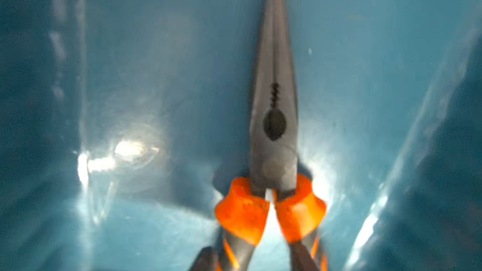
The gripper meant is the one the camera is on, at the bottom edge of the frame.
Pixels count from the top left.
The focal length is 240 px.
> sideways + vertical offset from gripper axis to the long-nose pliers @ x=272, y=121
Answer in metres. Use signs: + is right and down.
0.01, -0.05
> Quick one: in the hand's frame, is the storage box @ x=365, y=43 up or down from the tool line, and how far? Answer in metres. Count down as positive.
-0.07
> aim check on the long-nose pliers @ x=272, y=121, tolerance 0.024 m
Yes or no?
No.
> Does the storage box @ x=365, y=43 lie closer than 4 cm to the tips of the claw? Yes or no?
No.
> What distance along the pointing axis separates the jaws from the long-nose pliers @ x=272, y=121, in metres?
0.01
